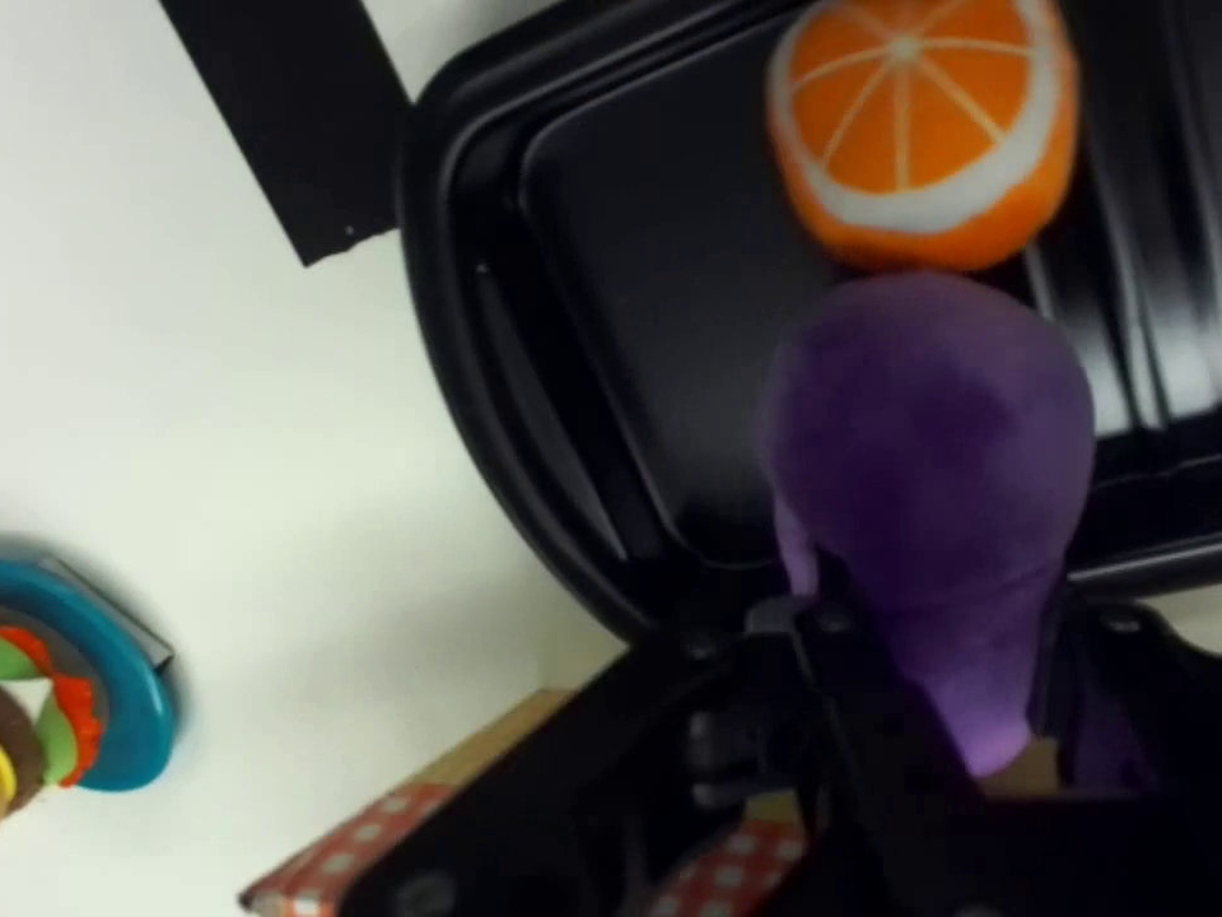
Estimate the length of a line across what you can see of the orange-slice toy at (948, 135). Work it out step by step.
Actual size ≈ 5.0 cm
Opposite edges: (772, 135), (1076, 135)
Apparent size = 1076 - 772 = 304 px
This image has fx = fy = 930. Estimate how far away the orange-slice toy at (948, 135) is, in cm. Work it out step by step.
Depth = focal length × actual size / apparent size = 930 × 5.0 / 304 = 15.3 cm
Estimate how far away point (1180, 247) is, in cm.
19.2
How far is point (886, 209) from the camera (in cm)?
15.5
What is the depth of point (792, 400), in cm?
15.2
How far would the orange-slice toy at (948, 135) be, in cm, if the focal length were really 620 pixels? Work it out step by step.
Depth = focal length × actual size / apparent size = 620 × 5.0 / 304 = 10.2 cm
